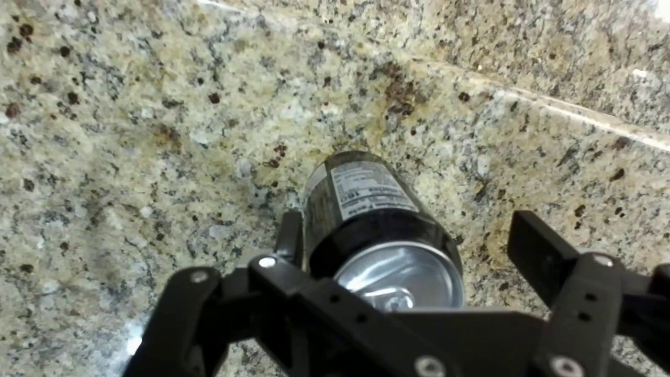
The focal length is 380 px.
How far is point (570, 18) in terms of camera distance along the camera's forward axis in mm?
350

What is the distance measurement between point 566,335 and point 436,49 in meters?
0.315

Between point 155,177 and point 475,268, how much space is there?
236mm

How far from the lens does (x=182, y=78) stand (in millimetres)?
226

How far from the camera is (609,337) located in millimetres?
80

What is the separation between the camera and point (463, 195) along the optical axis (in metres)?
0.272

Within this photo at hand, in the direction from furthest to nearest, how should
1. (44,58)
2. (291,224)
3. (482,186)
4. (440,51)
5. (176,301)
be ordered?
1. (440,51)
2. (482,186)
3. (44,58)
4. (291,224)
5. (176,301)

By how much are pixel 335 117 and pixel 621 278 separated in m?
0.173

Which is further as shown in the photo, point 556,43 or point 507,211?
point 556,43

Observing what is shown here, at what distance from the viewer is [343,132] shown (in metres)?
0.248

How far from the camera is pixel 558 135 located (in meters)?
0.263

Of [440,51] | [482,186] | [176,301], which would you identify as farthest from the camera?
[440,51]

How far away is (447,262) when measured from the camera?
0.148m

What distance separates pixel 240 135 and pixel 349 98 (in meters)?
0.073

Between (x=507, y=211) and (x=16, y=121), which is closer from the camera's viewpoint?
(x=16, y=121)

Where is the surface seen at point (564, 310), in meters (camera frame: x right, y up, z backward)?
(0.052, -0.028, -0.088)

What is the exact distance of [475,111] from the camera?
0.252 metres

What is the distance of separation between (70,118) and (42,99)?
17mm

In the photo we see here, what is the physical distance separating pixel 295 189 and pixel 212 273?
0.149 meters

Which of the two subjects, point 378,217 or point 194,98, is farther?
point 194,98

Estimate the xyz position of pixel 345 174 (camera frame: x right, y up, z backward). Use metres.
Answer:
(0.004, 0.008, -0.204)

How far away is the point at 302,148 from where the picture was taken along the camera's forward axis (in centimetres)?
24.9

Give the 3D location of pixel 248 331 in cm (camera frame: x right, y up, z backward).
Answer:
(-2.7, -4.3, -11.5)
